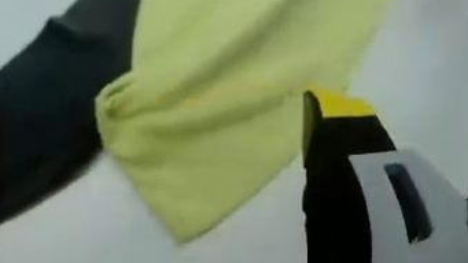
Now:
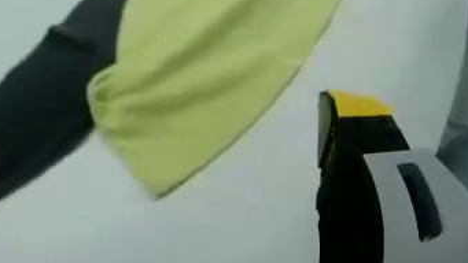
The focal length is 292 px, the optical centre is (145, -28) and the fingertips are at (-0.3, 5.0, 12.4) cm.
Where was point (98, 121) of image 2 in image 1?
[108, 144]
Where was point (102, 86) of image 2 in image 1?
[114, 98]
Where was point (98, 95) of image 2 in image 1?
[109, 108]
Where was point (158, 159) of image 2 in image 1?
[184, 195]
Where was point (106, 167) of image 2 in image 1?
[121, 199]
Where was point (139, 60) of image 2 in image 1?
[162, 65]
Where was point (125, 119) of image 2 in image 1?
[145, 141]
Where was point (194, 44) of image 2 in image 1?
[230, 47]
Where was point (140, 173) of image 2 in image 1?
[161, 212]
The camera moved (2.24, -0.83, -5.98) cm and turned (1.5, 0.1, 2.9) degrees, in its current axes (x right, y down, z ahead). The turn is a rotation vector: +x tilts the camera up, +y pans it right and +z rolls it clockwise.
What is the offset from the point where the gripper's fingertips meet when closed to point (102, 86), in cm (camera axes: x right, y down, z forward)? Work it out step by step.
Match in image 1: (114, 98)
Lens distortion: small
Corrected for the turn = (114, 98) rotated by (-1.5, -0.1, -2.9) degrees = (120, 109)
Disparity in y = 109 - 86 = 23 px
Pixels from centre = 109 - (-28) = 137 px
Depth = (focal length * move down - pixels from centre * move ahead) / disparity = (292 * (-0.83) - 137 * (-5.98)) / 23 = (-242.36 - (-819.26)) / 23 = 576.9 / 23 = 25.1 cm
Right of the camera ≈ -3.9 cm
Down from the camera ≈ 10.5 cm
From the fingertips = (right, down, depth) - fingertips = (-3.9, 10.5, 25.1) - (-0.3, 5.0, 12.4) = (-3.6, 5.5, 12.7) cm
Would closing now pinch that exact spot? no
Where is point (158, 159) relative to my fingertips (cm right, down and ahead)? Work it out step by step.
Match in image 1: (184, 195)
Lens distortion: too large to triangulate
Depth by eye ≈ 20.2 cm
Right of the camera ≈ 1.1 cm
Down from the camera ≈ 15.2 cm
From the fingertips = (right, down, depth) - fingertips = (1.1, 15.2, 20.2) - (-0.3, 5.0, 12.4) = (1.4, 10.2, 7.8) cm
Would closing now pinch that exact spot? no
